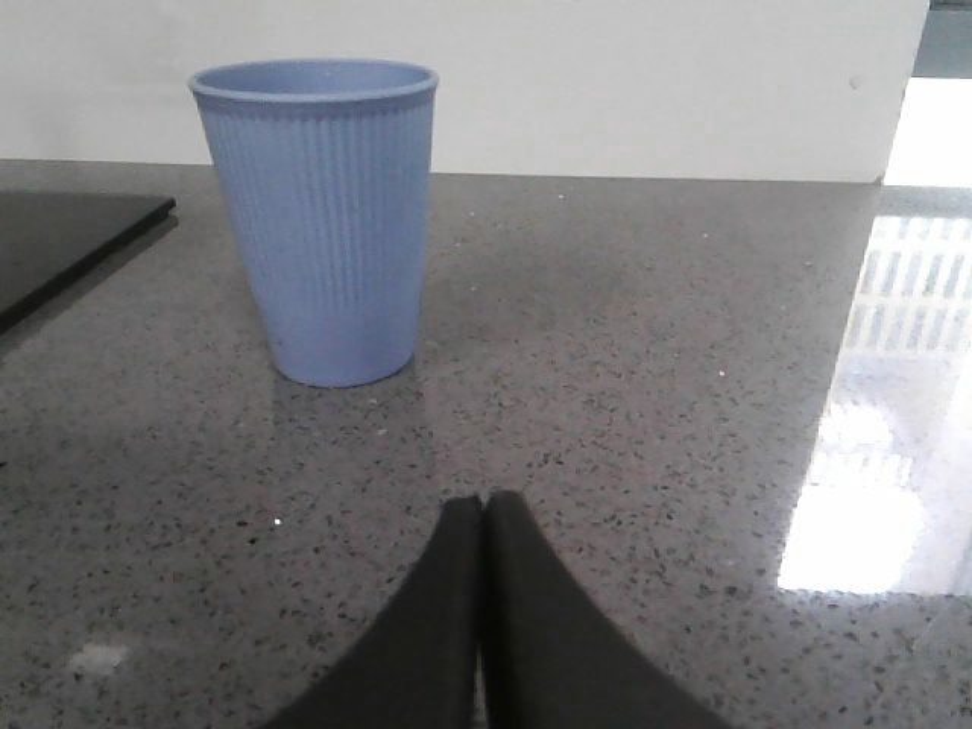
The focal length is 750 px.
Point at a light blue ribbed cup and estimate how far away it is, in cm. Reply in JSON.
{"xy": [319, 211], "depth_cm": 23.6}
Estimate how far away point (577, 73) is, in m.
0.51
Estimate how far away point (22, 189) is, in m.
0.49
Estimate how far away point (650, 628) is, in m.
0.19
